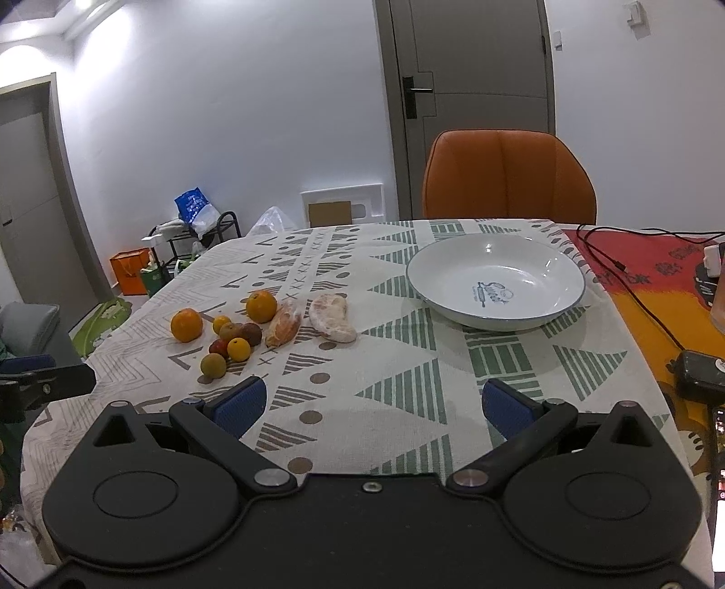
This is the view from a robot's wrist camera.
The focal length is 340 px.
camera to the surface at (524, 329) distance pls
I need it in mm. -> 305 millimetres
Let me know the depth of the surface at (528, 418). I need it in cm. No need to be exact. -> 9 centimetres
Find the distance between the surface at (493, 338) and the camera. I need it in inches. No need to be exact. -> 13 inches
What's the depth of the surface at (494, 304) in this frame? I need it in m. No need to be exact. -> 0.37 metres
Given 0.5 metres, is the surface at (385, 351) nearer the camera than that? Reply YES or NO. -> YES
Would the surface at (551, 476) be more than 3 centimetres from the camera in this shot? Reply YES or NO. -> YES
